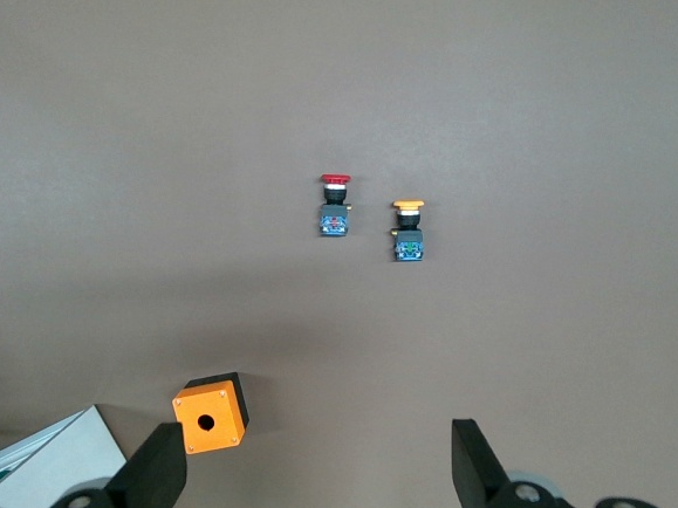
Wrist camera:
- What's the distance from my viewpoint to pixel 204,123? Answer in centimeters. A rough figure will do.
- 59cm
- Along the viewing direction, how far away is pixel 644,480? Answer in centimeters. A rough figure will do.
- 64cm
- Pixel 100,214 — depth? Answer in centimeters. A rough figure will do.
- 61cm
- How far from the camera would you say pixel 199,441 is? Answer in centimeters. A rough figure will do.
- 58cm
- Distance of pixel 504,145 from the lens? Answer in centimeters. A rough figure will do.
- 59cm
